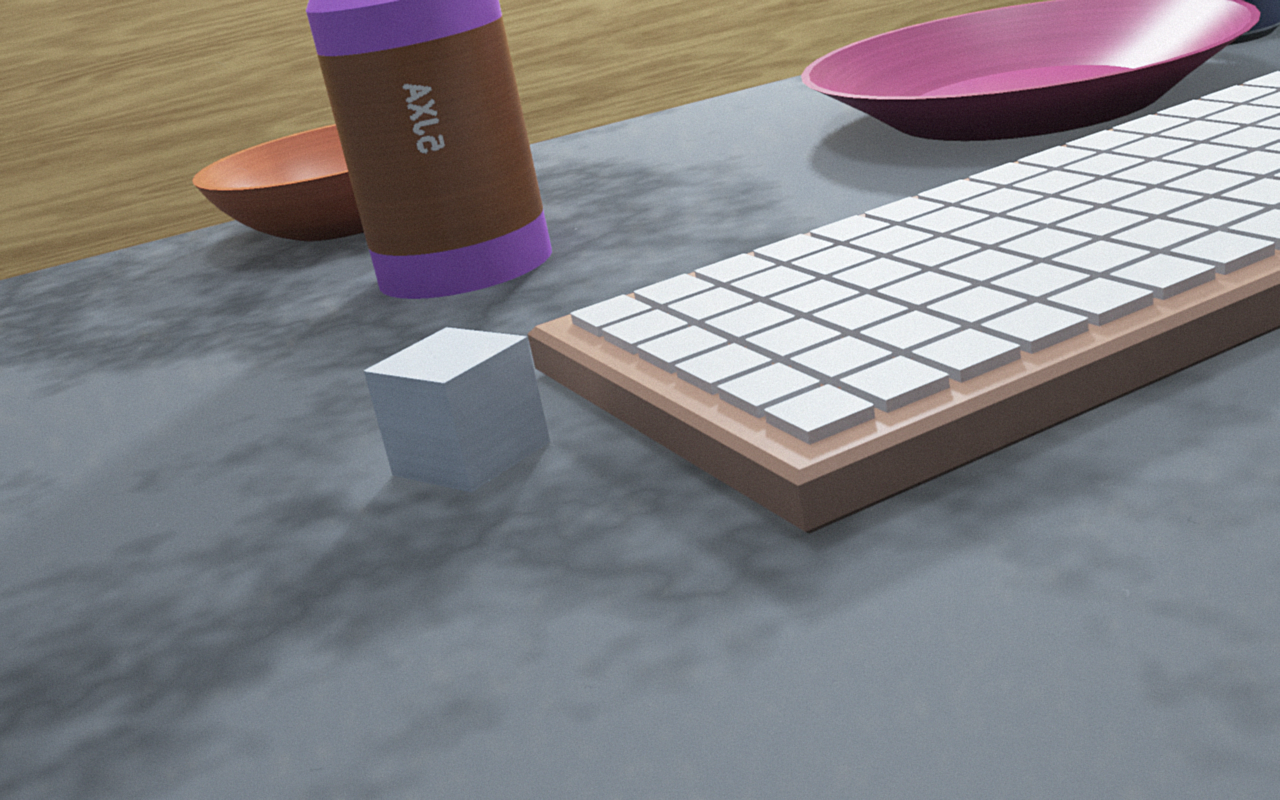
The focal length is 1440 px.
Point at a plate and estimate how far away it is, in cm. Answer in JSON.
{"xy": [1028, 61], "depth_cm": 60.9}
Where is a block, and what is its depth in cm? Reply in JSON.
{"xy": [458, 407], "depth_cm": 31.9}
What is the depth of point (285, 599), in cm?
29.3
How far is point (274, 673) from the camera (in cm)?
26.7
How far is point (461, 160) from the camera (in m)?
0.454
